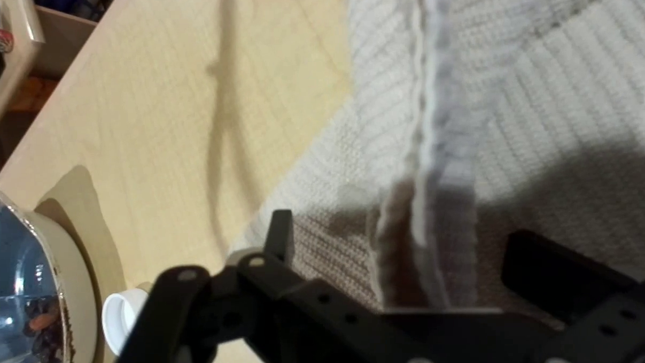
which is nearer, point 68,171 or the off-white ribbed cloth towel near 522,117 The off-white ribbed cloth towel near 522,117.
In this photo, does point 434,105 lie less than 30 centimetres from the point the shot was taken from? Yes.
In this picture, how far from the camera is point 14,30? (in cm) Approximately 115.7 centimetres.
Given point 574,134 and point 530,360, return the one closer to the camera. Point 530,360.
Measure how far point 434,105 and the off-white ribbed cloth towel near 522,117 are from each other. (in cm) Approximately 3.3 centimetres.
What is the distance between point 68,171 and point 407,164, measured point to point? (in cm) Approximately 31.6 centimetres.
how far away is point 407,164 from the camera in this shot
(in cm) Approximately 13.7 centimetres.
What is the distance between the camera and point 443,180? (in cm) Approximately 13.3 centimetres.
